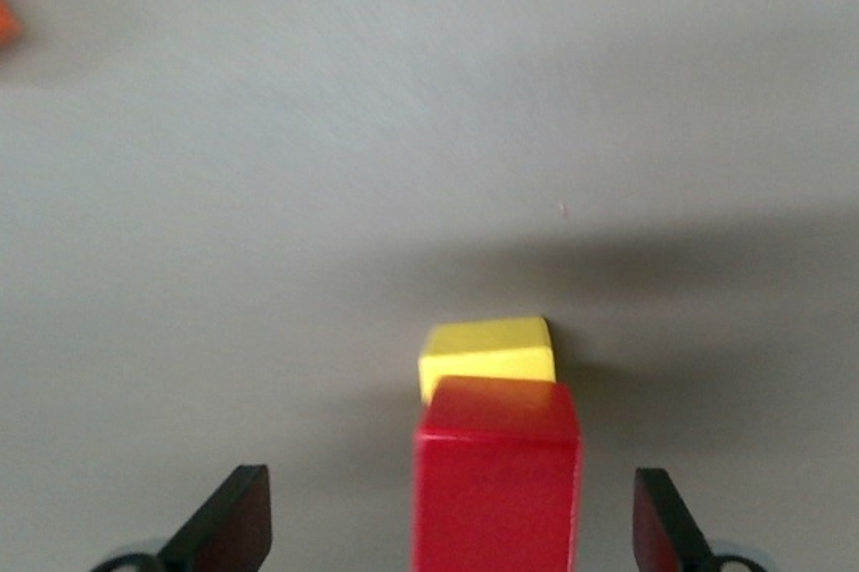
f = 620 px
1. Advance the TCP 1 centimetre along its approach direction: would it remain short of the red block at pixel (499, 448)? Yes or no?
yes
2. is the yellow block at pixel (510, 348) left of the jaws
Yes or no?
no
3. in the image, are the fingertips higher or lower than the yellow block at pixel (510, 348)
The fingertips are lower in the image.
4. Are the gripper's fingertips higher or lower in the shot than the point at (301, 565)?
In the shot, the gripper's fingertips appear higher than the point at (301, 565).
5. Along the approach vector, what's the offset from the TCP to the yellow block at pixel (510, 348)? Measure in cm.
Around 7.9 centimetres forward.
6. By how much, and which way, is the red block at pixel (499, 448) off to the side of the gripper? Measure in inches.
From here, 0.5 inches to the right.
